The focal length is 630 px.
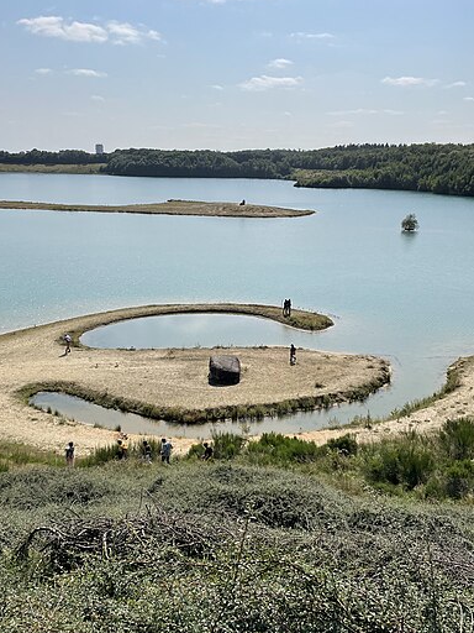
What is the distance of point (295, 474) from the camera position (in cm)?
1404

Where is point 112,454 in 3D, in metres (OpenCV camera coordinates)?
(-3.44, 3.82, 17.42)

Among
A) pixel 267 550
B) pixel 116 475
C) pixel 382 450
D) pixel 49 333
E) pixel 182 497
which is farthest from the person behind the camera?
pixel 49 333

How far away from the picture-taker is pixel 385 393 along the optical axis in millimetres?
25625

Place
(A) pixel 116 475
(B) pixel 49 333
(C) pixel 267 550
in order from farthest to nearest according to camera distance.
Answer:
(B) pixel 49 333
(A) pixel 116 475
(C) pixel 267 550

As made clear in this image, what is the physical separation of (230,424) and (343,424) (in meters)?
4.00

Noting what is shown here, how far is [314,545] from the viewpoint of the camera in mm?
7639

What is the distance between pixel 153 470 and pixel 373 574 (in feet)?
28.0

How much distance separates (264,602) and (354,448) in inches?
502

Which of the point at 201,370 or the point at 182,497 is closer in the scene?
the point at 182,497

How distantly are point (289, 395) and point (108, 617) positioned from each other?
63.0ft

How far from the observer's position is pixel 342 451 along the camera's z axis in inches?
702

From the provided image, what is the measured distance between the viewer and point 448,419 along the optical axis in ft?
68.4

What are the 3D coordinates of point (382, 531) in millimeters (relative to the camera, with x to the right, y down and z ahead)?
(2230, 3298, 9727)

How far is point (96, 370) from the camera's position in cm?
2672

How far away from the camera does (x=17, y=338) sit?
3185 centimetres

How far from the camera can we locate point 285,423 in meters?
22.6

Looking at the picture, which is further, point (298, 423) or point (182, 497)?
point (298, 423)

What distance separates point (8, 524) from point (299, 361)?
1999 centimetres

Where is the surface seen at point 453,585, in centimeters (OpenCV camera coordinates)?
(232, 288, 678)

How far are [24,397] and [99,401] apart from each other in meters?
2.89

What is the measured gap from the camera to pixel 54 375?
26088mm

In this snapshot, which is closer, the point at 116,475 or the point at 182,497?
the point at 182,497
